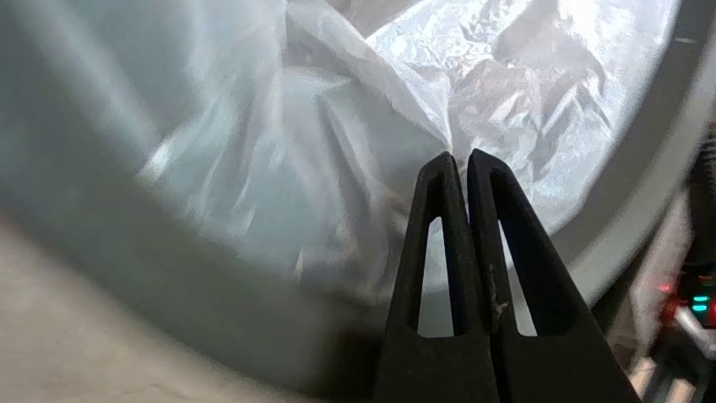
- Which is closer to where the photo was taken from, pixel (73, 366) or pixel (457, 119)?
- pixel (457, 119)
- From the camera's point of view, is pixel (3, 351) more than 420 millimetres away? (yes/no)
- no
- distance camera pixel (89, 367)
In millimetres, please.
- 371 millimetres
